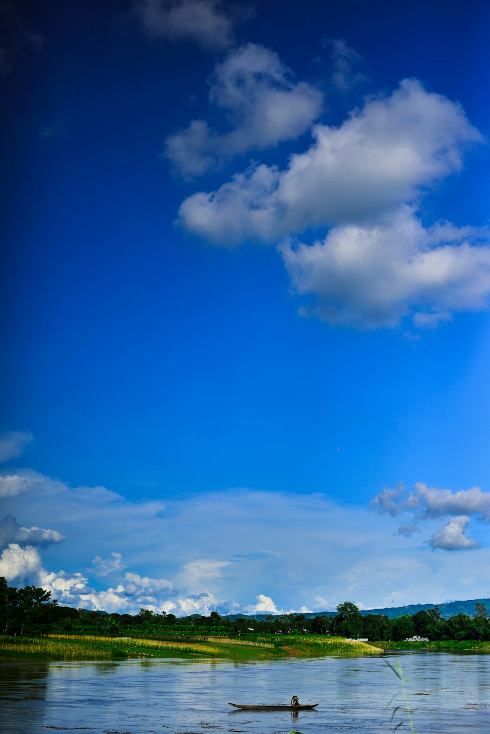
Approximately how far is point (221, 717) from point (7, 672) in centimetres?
2921

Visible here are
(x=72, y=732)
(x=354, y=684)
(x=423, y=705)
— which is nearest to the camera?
(x=72, y=732)

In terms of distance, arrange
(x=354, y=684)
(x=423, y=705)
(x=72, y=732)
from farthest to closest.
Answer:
(x=354, y=684) → (x=423, y=705) → (x=72, y=732)

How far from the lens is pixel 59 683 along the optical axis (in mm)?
53906

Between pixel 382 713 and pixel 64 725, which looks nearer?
pixel 64 725

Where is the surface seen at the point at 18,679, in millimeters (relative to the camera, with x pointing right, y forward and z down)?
(-18783, 54406, 25946)

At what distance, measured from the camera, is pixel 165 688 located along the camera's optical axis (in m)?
54.8

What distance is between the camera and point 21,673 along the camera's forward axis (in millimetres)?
59188

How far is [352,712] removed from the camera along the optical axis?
142ft

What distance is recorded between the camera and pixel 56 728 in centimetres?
3281

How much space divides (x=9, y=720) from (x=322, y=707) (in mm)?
21218

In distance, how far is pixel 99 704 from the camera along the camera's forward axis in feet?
141

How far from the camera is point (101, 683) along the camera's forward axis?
5606cm

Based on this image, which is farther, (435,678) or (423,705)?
(435,678)

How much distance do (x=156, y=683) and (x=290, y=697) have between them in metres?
14.4

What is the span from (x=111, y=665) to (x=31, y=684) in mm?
29862

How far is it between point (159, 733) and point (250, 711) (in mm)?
10561

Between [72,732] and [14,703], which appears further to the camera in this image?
[14,703]

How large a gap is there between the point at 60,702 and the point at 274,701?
49.6 feet

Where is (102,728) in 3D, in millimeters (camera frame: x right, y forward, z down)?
(-7360, 33750, 18620)

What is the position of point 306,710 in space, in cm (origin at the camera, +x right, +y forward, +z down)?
(405, 4319, 2263)

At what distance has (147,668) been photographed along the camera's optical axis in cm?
7625

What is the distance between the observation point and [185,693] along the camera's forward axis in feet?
169
